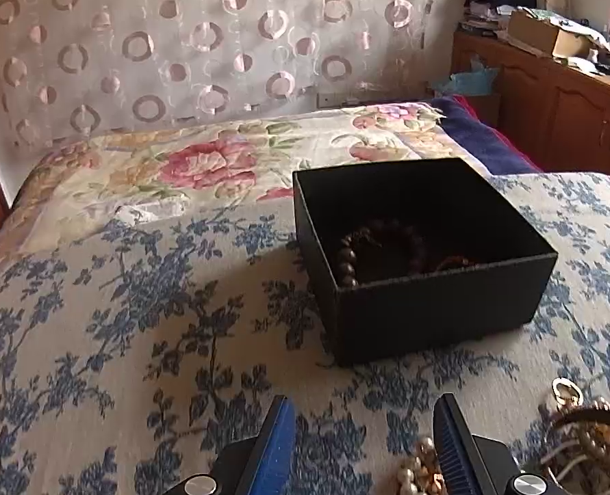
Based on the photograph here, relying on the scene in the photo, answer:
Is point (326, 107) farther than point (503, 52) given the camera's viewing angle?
Yes

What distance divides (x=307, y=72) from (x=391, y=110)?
79.3cm

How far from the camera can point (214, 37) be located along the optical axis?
1.803 meters

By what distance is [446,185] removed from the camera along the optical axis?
306mm

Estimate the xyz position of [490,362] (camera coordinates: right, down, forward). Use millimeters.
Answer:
(105, 64, 216)

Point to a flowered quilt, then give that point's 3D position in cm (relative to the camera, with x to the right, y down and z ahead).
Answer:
(230,165), at (-20.4, -22.4, 111.7)

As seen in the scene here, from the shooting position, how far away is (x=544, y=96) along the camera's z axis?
1495 millimetres

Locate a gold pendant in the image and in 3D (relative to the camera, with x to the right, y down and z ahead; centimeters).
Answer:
(600,445), at (13.7, 9.1, 14.5)

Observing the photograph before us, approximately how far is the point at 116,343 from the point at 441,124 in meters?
1.299

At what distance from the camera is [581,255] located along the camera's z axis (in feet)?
0.960

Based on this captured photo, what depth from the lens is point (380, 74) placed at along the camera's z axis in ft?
6.719

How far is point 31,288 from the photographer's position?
29.8cm

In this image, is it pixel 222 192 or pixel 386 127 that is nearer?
pixel 222 192

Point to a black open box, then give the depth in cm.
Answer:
(435,308), 20.6 cm

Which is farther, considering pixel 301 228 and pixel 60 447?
pixel 301 228

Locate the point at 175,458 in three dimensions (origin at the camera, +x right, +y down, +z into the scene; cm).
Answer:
(-6.7, 10.0, 18.2)

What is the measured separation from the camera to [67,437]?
0.189 m

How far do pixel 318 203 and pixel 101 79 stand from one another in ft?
6.373

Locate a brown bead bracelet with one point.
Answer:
(367, 253)

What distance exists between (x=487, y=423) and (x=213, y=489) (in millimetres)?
163

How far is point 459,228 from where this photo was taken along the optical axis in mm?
302
